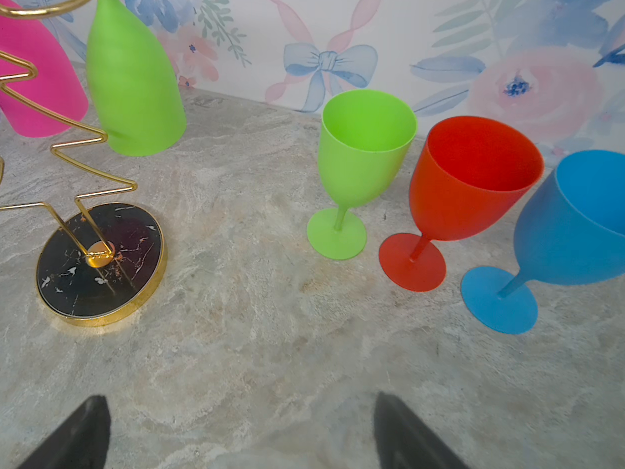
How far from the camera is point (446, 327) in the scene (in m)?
0.401

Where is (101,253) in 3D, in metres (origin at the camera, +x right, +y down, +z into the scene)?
(-0.254, 0.022, 0.363)

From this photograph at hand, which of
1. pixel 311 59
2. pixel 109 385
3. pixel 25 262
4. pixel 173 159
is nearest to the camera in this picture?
pixel 109 385

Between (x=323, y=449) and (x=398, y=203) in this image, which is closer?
(x=323, y=449)

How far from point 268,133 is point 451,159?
0.948 ft

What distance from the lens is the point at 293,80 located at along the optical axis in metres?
0.565

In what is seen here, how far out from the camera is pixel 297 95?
583 mm

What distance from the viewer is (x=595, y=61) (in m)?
0.471

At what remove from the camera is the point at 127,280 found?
353 mm

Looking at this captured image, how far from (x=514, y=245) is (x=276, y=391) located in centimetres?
25.3

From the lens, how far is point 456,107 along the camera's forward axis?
1.787 ft

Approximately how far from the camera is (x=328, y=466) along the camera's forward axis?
314 millimetres

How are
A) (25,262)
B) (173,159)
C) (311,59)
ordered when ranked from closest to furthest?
(25,262), (173,159), (311,59)

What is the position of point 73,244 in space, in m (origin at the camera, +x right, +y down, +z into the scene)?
(-0.296, 0.012, 0.367)

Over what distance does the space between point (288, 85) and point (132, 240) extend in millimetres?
361

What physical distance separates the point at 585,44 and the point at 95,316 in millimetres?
627

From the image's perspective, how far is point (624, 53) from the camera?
461mm

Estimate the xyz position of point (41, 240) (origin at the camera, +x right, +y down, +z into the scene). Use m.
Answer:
(-0.361, 0.008, 0.385)

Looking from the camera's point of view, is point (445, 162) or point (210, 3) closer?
point (445, 162)

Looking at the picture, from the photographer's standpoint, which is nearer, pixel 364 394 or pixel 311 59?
pixel 364 394

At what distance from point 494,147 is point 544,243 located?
84 mm

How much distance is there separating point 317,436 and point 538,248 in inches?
9.50

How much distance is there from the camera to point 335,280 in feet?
1.354
